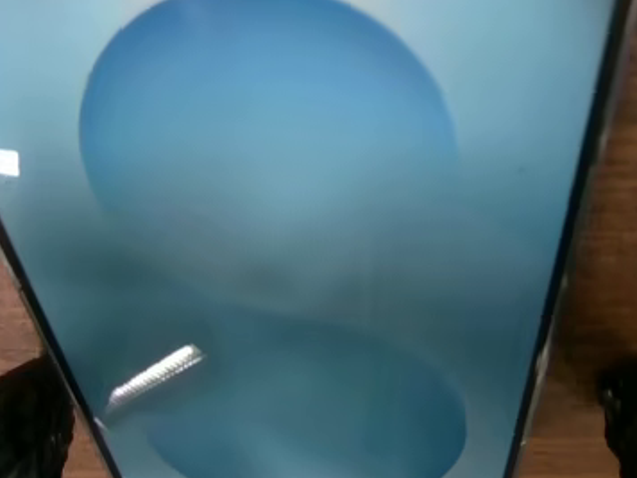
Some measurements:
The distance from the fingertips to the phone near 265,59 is 2.3 in.
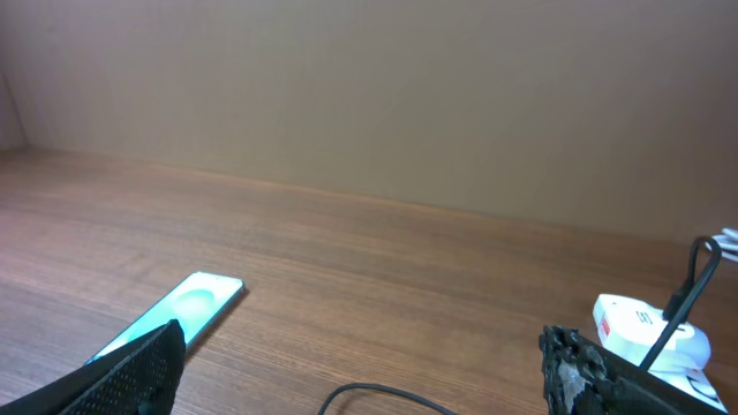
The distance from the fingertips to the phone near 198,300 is 13.5 in.
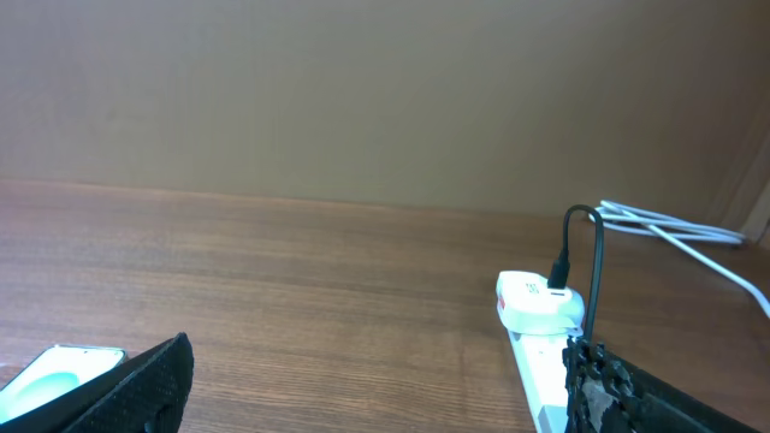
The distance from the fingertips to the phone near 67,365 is 13.3 in.
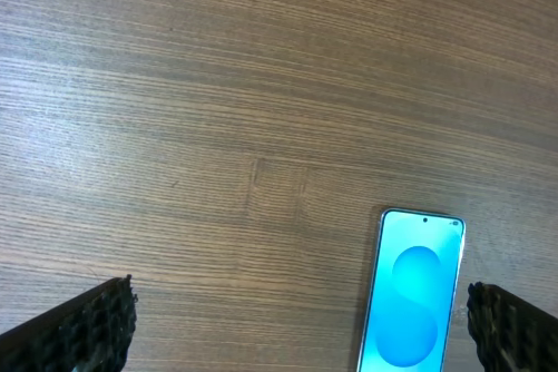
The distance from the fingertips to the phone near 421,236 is 8.0 in.
